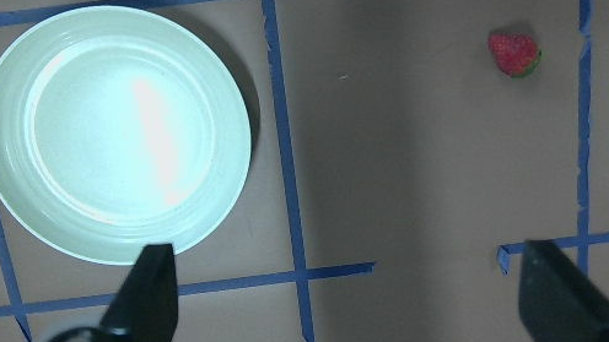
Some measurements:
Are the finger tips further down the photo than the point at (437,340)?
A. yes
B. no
B
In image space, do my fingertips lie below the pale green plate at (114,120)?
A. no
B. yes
B
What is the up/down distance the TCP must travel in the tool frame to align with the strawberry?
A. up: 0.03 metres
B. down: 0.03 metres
A
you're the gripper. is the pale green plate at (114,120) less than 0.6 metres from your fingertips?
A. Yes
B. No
A
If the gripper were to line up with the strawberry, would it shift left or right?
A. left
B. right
B
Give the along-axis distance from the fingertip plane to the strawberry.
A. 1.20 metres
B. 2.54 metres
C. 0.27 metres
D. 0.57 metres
C
